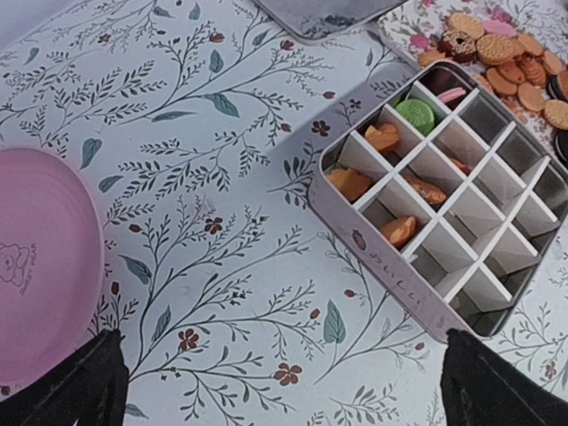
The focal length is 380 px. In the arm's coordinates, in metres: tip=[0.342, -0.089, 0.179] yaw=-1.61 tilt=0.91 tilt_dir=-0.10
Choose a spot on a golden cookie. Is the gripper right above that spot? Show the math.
Golden cookie: pixel (560, 114)
Spot straight below the gripper: (264, 347)
Offset right in the image ≈ 0.335 m
Offset up in the image ≈ 0.216 m
Image right, in the arm's axes = (cos(yaw), sin(yaw)) = (cos(-1.61), sin(-1.61)) = (-0.039, -0.999)
Image up, in the arm's axes = (-sin(yaw), cos(yaw)) = (0.999, -0.039)
Move = offset right * image right + offset up * image up = 0.335 * (-0.039, -0.999) + 0.216 * (0.999, -0.039) = (0.203, -0.343) m
New position = tip + move = (0.342, -0.089) + (0.203, -0.343) = (0.545, -0.432) m
Distance to move = sqrt(0.203^2 + (-0.343)^2) = 0.399 m
Lined up (within 0.02 m)? 0.399 >= 0.02, so no
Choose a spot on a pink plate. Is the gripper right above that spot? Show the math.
Pink plate: pixel (18, 240)
Spot straight below the gripper: (264, 347)
Offset right in the image ≈ -0.211 m
Offset up in the image ≈ 0.065 m
Image right, in the arm's axes = (cos(yaw), sin(yaw)) = (cos(-1.61), sin(-1.61)) = (-0.039, -0.999)
Image up, in the arm's axes = (-sin(yaw), cos(yaw)) = (0.999, -0.039)
Move = offset right * image right + offset up * image up = -0.211 * (-0.039, -0.999) + 0.065 * (0.999, -0.039) = (0.073, 0.208) m
New position = tip + move = (0.342, -0.089) + (0.073, 0.208) = (0.415, 0.119) m
Distance to move = sqrt(0.073^2 + 0.208^2) = 0.220 m
Lined up (within 0.02 m)? 0.220 >= 0.02, so no
